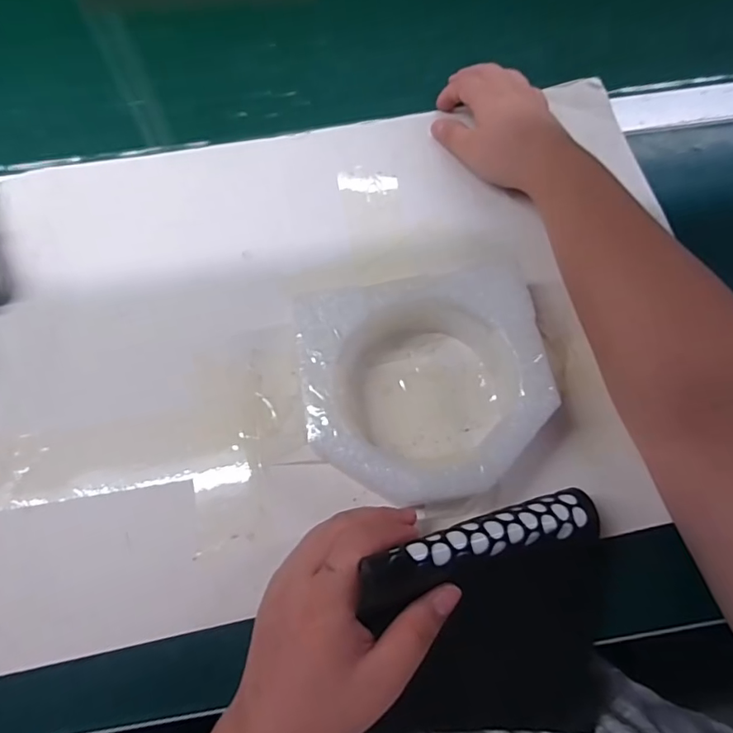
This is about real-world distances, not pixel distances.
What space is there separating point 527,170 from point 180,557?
1.090ft

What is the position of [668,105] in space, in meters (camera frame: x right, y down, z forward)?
(0.252, -0.218, 0.419)

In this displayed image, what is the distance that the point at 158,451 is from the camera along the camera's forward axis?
12.59 inches

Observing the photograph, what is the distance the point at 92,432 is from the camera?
12.68 inches

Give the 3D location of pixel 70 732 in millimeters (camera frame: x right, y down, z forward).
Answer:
(-154, 190, 264)

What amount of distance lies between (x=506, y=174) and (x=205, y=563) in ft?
1.07

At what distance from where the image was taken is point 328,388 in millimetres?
295

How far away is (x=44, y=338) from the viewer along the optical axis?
0.34 meters

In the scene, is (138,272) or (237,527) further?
(138,272)

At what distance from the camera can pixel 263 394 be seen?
33.0 centimetres

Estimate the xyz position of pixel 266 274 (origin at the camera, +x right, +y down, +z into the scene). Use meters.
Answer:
(-0.073, -0.067, 0.366)

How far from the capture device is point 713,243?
368mm

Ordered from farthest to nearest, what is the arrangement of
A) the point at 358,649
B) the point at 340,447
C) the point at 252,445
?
the point at 252,445, the point at 340,447, the point at 358,649

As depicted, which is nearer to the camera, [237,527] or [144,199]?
[237,527]

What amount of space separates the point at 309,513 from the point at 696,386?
0.735 ft

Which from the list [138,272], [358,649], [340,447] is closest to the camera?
[358,649]

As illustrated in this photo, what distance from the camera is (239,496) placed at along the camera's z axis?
0.31 meters

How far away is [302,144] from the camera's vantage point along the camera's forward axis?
0.41 metres

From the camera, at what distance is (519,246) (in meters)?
0.34

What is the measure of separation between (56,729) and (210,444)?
16.3 cm

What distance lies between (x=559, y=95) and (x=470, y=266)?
0.664 ft

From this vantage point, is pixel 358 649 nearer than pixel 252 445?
Yes

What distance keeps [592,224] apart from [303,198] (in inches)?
8.26
